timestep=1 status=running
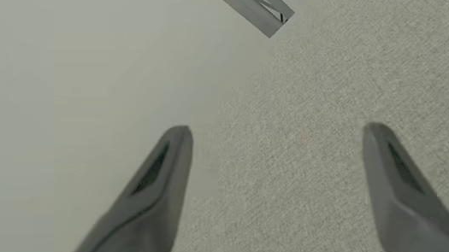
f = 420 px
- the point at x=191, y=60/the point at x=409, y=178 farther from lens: The point at x=191, y=60
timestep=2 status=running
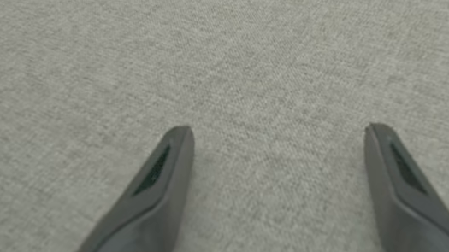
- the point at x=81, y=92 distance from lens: 13.6 cm
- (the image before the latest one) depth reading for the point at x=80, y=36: 74.5 cm
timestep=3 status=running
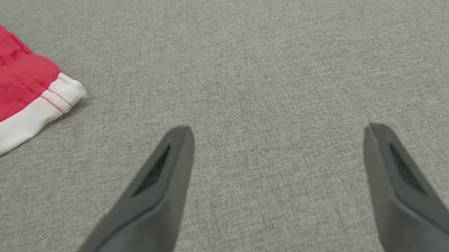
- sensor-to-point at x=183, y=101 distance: 22.2 cm
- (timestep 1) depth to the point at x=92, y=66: 77.9 cm
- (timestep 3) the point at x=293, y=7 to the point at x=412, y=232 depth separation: 19.8 cm
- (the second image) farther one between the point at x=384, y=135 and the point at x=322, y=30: The point at x=322, y=30
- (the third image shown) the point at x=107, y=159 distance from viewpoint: 20.1 cm
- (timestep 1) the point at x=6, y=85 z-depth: 79.7 cm
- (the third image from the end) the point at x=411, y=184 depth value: 8.2 cm
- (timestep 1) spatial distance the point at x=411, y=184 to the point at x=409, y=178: 0.2 cm
